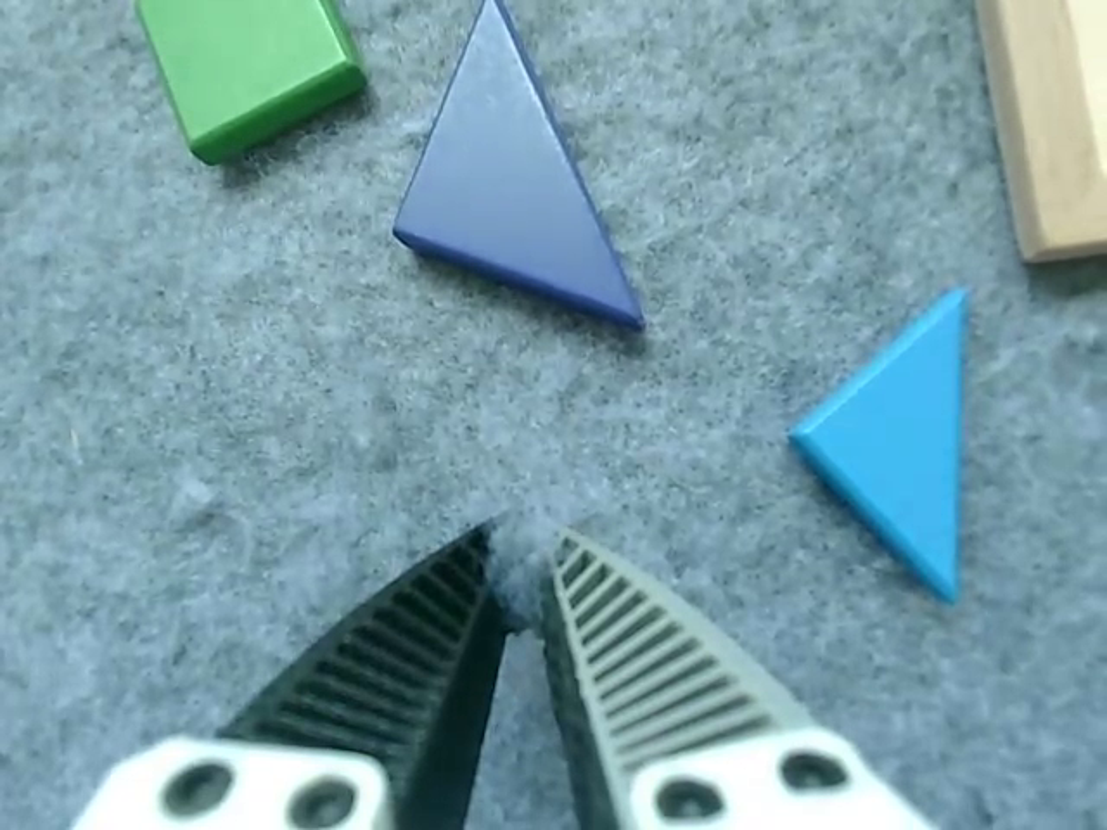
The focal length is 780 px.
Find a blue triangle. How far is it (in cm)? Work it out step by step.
Location: (497, 203)
Edge pixels: (398, 238), (571, 160)
Apparent size = √((571 - 398)² + (238 - 160)²) = 190 px
Actual size ≈ 3.2 cm
Depth = focal length · actual size / apparent size = 780 · 3.2 / 190 = 13.1 cm
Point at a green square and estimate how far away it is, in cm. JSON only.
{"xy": [251, 68], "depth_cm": 14.2}
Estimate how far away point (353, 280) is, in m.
0.144
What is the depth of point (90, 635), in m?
0.146
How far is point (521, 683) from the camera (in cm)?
13.0
